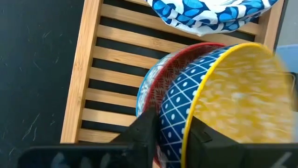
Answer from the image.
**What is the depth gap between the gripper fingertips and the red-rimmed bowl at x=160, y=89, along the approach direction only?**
0.9 centimeters.

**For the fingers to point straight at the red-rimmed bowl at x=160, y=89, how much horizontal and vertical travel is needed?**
0.3 centimeters to the left; 1.4 centimeters up.

